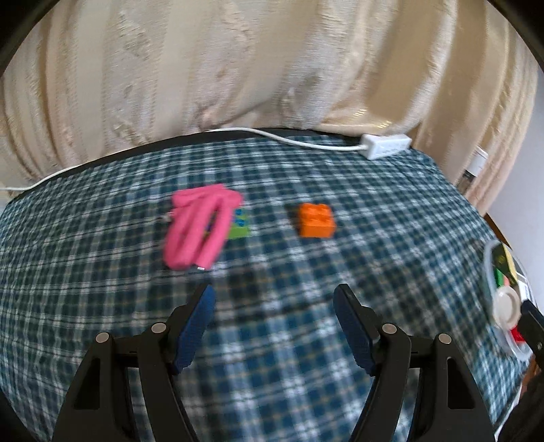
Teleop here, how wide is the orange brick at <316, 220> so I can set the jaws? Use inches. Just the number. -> 1.4
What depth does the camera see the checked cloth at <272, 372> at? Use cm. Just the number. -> 12.9
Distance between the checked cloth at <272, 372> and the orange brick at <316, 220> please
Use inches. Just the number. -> 5.8
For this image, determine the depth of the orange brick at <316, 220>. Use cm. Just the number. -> 20.9
